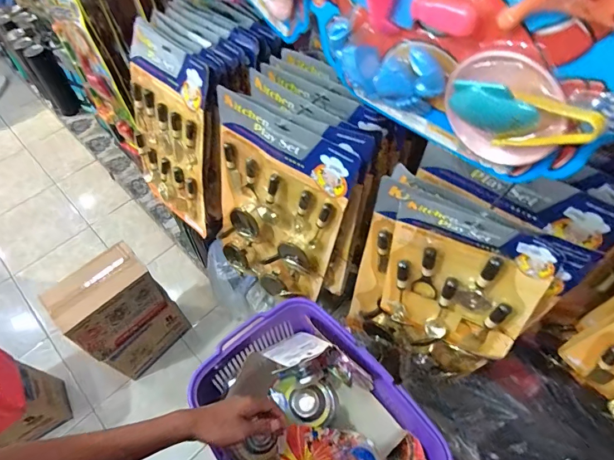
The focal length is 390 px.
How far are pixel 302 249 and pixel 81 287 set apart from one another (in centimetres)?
77.5

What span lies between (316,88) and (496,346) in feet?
1.726

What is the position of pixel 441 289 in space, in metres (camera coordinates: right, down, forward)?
(0.213, 0.094, 0.620)

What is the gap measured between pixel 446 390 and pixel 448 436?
0.142 m

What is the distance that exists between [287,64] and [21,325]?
1.972 metres

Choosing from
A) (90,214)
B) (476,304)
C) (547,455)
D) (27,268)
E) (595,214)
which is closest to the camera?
(595,214)

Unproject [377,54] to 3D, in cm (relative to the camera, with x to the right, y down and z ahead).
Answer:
(6.3, -15.7, 34.8)

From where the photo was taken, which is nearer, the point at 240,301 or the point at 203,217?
the point at 203,217

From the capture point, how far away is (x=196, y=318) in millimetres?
1767

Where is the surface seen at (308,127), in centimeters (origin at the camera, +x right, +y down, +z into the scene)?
(0.2, -16.3, 61.8)

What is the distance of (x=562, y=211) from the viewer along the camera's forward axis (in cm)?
54.9

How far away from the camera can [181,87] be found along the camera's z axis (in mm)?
795

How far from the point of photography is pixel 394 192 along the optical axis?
1.877ft

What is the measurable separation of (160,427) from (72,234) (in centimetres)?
188.9

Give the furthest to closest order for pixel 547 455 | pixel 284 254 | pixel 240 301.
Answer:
pixel 240 301, pixel 547 455, pixel 284 254

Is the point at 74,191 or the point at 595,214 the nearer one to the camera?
the point at 595,214

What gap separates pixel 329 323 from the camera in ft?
2.476

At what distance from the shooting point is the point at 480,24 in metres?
0.269

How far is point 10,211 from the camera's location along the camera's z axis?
2118 mm

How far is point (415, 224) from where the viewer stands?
575 millimetres

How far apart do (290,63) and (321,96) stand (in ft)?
0.376

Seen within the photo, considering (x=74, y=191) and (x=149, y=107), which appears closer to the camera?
(x=149, y=107)

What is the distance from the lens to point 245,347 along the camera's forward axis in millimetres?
742
